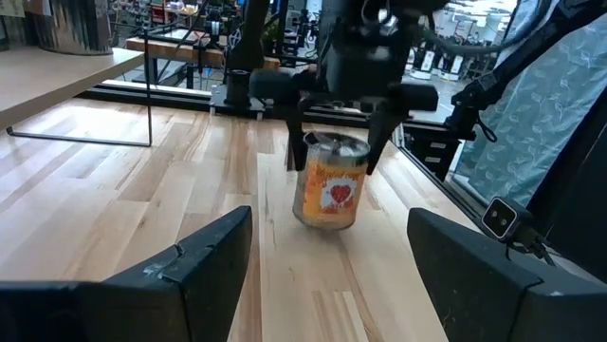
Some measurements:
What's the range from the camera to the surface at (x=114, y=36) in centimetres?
Around 41.6 cm.
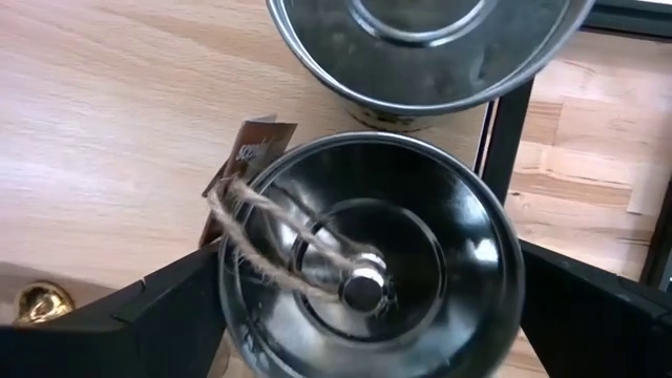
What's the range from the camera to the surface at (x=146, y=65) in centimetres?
Around 17.5 cm.
